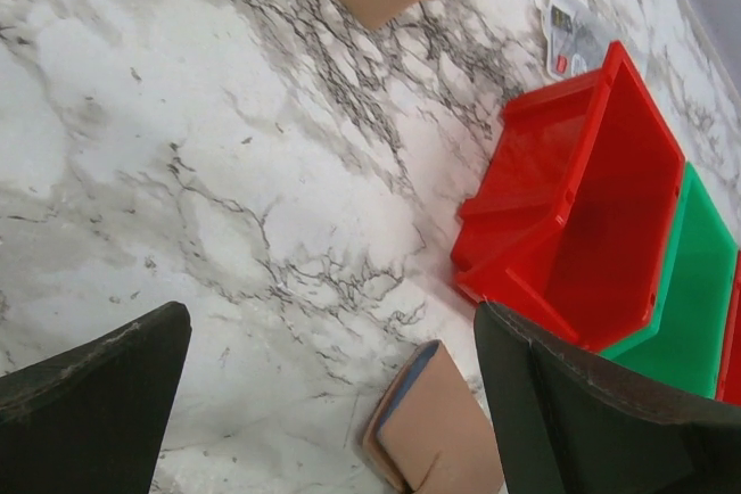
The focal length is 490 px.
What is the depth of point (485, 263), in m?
0.28
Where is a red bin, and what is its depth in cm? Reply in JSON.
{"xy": [549, 202], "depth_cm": 26.6}
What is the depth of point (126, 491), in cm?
10.6
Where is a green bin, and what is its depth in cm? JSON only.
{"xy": [669, 352], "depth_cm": 39.1}
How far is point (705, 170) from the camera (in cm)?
59.5
